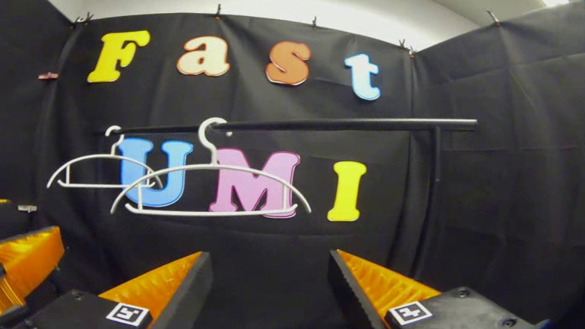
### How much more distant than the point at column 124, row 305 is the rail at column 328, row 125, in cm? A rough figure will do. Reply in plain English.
The front-to-back separation from the point at column 124, row 305 back to the rail at column 328, row 125 is 27cm.

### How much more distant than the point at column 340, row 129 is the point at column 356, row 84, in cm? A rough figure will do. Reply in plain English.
The front-to-back separation from the point at column 340, row 129 back to the point at column 356, row 84 is 74cm.

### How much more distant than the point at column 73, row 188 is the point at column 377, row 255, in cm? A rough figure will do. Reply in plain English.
The front-to-back separation from the point at column 73, row 188 back to the point at column 377, row 255 is 35cm.

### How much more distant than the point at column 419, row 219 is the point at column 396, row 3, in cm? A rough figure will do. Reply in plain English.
The front-to-back separation from the point at column 419, row 219 back to the point at column 396, row 3 is 42cm.

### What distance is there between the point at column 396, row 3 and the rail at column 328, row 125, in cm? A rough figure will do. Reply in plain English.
In the real scene, the point at column 396, row 3 and the rail at column 328, row 125 are separated by 201cm, point to point.

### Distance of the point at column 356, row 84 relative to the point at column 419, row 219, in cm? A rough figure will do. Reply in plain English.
Measured point to point, the point at column 419, row 219 and the point at column 356, row 84 are 79cm apart.

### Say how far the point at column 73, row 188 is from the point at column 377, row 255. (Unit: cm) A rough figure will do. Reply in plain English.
The point at column 73, row 188 and the point at column 377, row 255 sit about 144cm from each other.

